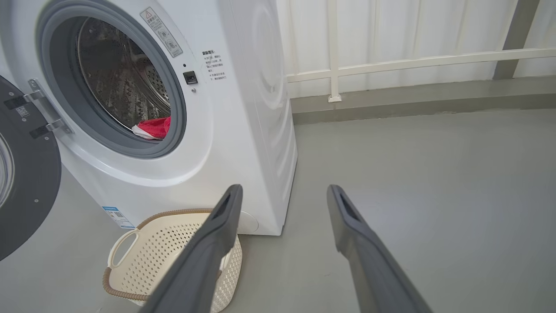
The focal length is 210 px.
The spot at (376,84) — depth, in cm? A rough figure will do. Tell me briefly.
Looks like 117 centimetres.
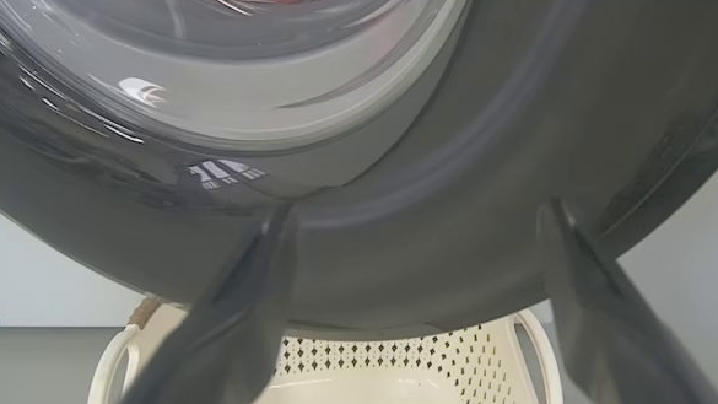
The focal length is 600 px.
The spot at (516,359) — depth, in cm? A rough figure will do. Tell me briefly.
Looks like 44 centimetres.
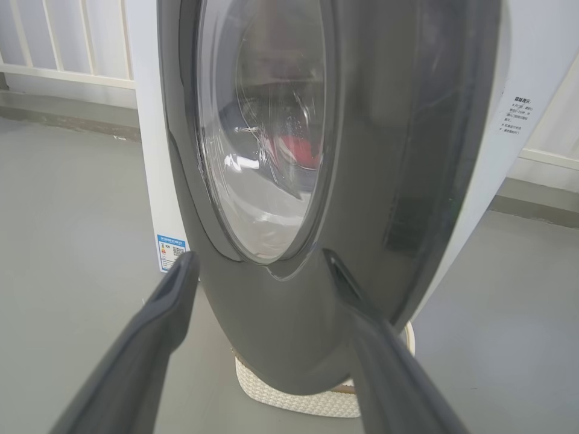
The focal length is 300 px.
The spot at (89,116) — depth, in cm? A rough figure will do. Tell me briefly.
Looks like 112 centimetres.
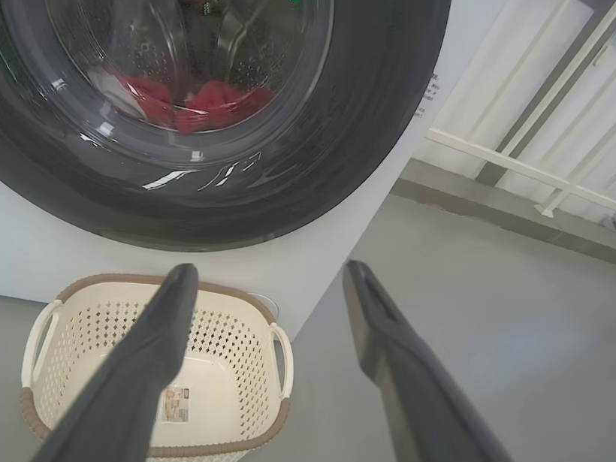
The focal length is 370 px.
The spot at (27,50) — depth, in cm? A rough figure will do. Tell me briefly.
Looks like 31 centimetres.
